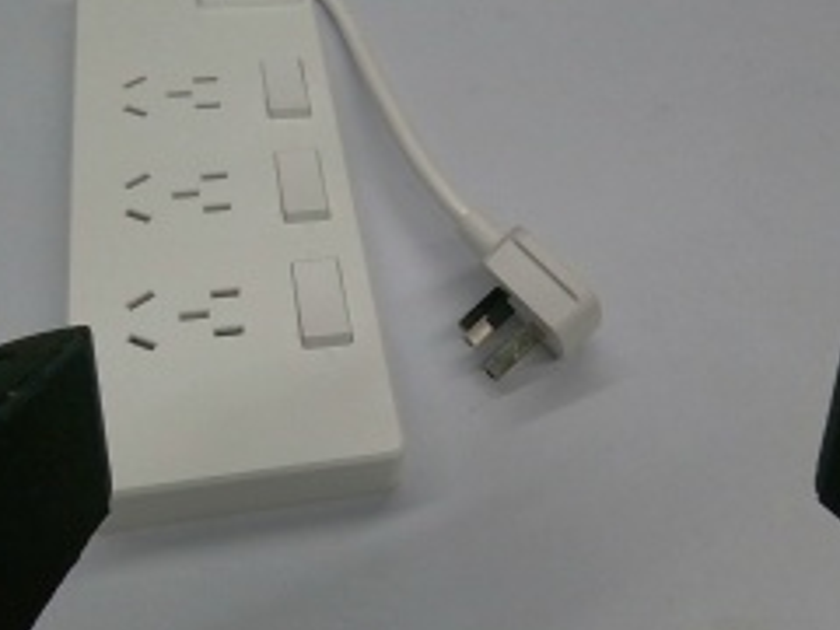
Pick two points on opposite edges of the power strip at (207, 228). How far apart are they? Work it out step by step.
Actual size ~ 8.2 cm
Edges: (72, 256), (350, 199)
Size in the image = sqrt((350 - 72)**2 + (256 - 199)**2) = 284 px
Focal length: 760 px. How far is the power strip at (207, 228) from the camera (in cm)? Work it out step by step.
Distance from the camera = focal length * actual size / size in the image = 760 * 8.2 / 284 = 21.9 cm
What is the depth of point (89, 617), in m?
0.19
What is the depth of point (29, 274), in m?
0.24
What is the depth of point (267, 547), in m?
0.20
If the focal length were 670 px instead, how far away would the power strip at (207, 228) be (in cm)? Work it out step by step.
Distance from the camera = focal length * actual size / size in the image = 670 * 8.2 / 284 = 19.3 cm
